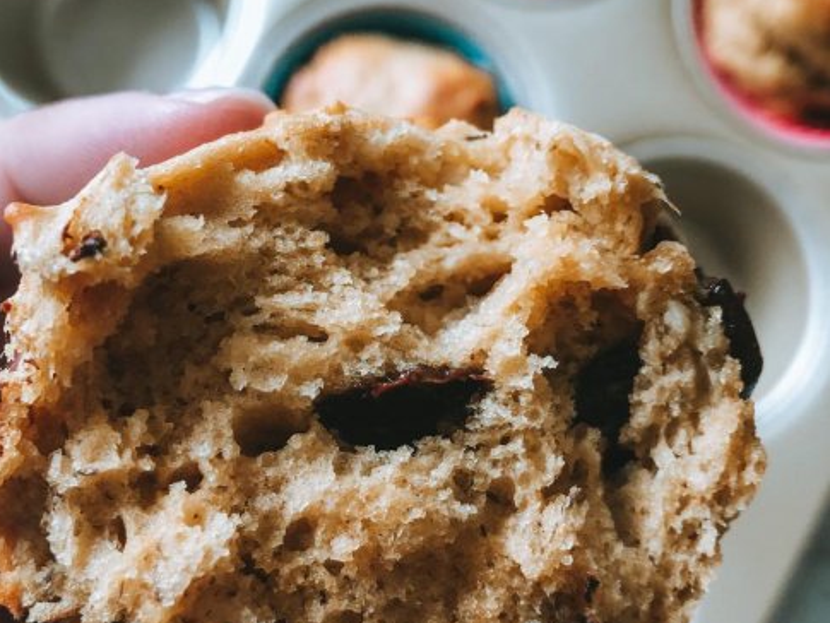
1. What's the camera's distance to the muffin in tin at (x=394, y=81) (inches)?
Maybe 15.5 inches.
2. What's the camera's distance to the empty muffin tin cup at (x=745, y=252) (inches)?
Maybe 15.8 inches.
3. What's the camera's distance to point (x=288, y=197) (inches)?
Maybe 10.1 inches.
